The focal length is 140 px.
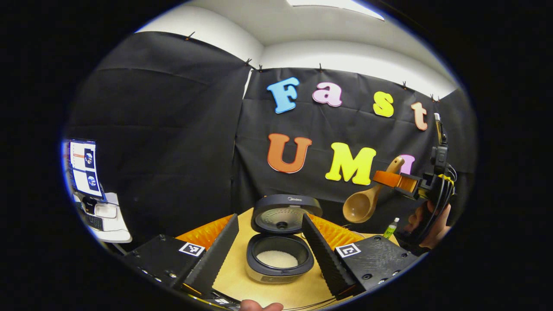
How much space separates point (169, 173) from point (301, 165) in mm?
861

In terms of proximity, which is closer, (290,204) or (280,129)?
(290,204)

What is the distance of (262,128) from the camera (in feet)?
3.36

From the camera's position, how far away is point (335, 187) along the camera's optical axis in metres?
0.85

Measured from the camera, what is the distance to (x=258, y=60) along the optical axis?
1448 millimetres

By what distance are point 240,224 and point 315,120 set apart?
0.88 metres

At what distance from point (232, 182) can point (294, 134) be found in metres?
0.66

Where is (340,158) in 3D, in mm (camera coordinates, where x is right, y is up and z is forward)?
(429, -6, 844)

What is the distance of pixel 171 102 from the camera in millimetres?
556

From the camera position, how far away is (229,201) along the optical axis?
3.546 ft

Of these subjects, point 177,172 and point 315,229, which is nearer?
point 315,229

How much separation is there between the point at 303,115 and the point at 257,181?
0.65m

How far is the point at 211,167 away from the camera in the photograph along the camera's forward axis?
0.90 meters

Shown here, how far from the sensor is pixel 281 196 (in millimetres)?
350

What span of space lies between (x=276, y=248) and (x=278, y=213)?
0.668ft

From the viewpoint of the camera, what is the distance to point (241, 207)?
1.06 metres

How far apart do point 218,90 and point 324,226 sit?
3.428 feet

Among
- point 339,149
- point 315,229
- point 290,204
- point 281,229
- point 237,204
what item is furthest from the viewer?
point 237,204

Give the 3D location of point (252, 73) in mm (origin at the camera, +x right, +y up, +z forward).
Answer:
(-219, 893, 1047)

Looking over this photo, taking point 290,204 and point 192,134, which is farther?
point 192,134

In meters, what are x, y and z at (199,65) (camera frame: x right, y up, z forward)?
(-0.502, 0.689, 0.604)

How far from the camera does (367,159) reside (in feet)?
2.56

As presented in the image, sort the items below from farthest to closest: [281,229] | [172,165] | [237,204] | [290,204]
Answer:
[237,204] → [172,165] → [281,229] → [290,204]
